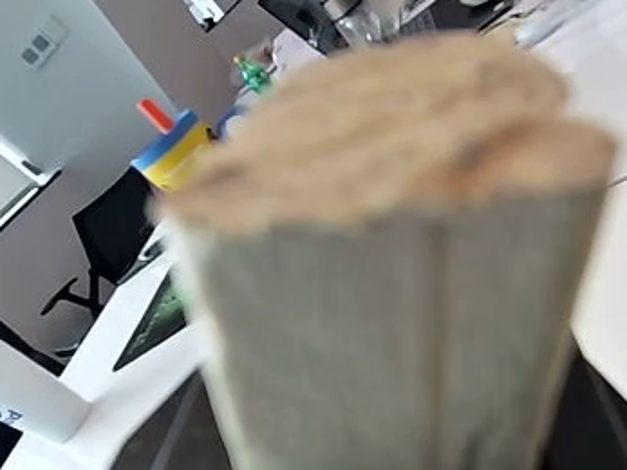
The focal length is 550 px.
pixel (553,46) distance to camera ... 612 millimetres
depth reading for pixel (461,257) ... 46 millimetres
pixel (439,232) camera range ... 45 millimetres
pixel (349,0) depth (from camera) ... 746 millimetres
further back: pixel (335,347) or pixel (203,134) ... pixel (203,134)
